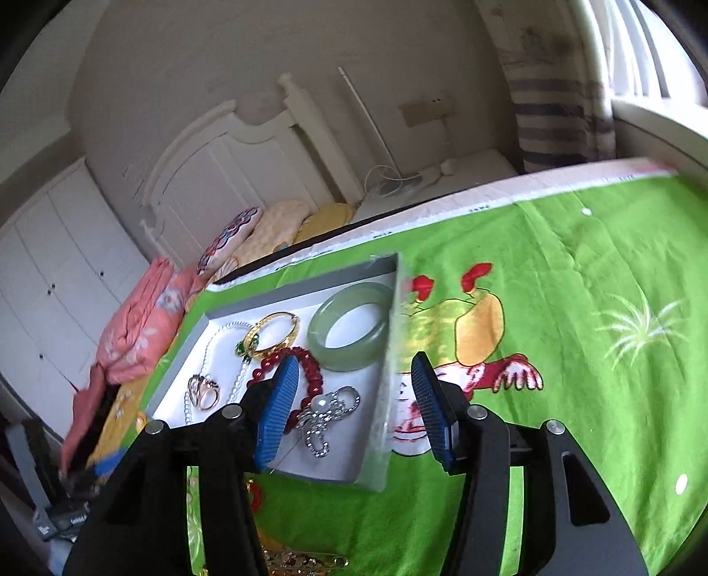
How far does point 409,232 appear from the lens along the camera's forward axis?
0.294 metres

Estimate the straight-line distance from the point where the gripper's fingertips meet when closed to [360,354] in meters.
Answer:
0.048

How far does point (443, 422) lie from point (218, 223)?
4.914ft

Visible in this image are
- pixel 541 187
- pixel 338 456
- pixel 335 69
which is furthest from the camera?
pixel 335 69

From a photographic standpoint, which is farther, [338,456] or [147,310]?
[147,310]

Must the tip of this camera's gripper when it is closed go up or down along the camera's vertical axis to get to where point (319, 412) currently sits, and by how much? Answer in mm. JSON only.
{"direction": "down", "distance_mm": 34}

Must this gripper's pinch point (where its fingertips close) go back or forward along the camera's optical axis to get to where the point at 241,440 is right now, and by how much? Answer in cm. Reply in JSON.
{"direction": "back", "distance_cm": 6.2}

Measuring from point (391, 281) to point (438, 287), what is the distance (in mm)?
38

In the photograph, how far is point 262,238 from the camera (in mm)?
921

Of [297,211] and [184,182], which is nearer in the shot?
[297,211]

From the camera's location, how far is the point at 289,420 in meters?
0.171

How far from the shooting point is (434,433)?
0.259 feet

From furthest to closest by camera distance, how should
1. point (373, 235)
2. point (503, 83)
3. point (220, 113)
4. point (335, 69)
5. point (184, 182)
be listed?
1. point (184, 182)
2. point (220, 113)
3. point (335, 69)
4. point (503, 83)
5. point (373, 235)

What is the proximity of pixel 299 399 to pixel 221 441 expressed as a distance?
0.135 m

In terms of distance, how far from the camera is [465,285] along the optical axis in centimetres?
19.6

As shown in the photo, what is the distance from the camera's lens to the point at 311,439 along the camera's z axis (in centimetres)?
14.4

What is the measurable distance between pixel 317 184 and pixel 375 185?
23.5cm

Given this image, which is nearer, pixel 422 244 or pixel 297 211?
pixel 422 244

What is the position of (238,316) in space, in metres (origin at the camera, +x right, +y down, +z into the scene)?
(-0.149, 0.030, 0.322)

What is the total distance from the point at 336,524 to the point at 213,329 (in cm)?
30.7

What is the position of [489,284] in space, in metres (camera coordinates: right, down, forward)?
(0.097, -0.006, 0.183)

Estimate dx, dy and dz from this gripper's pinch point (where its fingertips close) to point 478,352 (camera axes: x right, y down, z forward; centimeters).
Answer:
(7.3, -0.1, 2.1)

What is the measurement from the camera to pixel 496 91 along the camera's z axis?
0.622m

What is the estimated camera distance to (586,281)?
0.448 feet

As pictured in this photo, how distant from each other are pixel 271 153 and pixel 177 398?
98.7 centimetres

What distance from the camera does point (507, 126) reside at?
695 millimetres

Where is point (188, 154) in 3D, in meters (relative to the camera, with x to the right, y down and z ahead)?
(-0.822, -0.676, 1.021)
